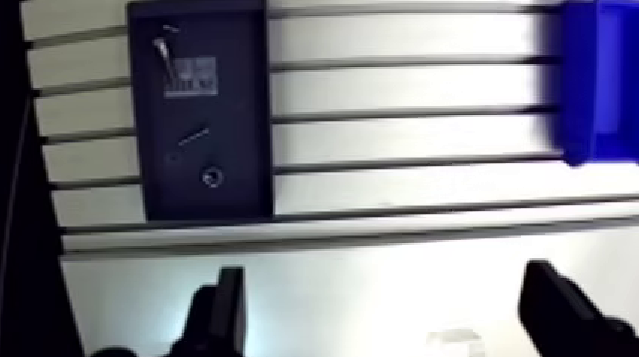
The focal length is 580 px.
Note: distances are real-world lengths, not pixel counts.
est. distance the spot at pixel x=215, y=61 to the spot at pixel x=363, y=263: 10 inches
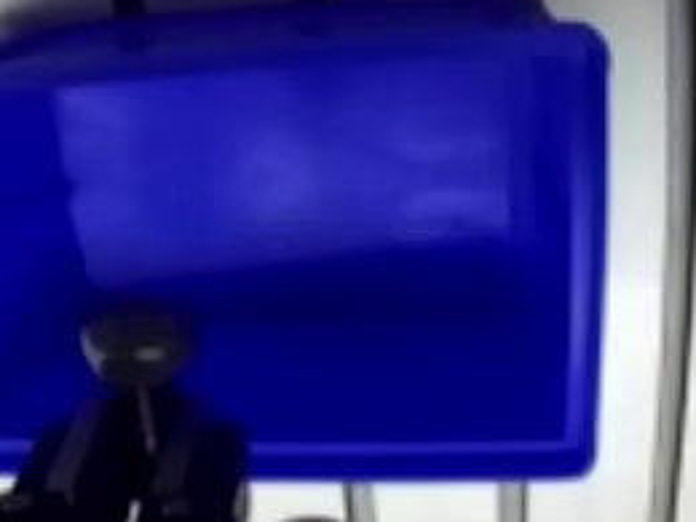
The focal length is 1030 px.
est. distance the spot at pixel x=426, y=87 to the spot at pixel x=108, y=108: 3 inches
